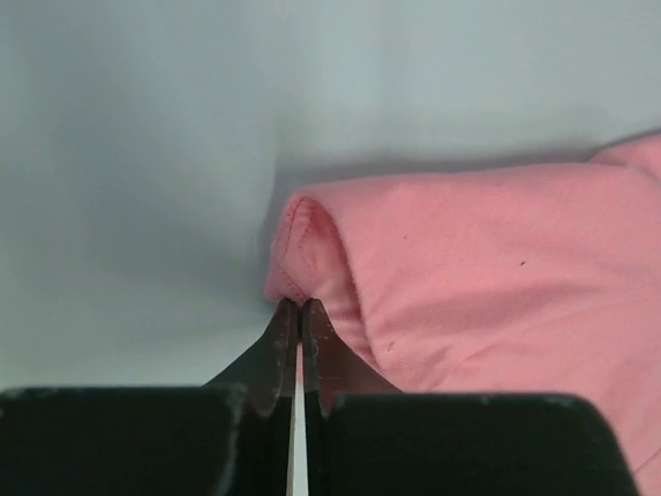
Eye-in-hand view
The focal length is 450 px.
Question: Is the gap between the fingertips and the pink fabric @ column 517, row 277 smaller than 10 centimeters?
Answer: yes

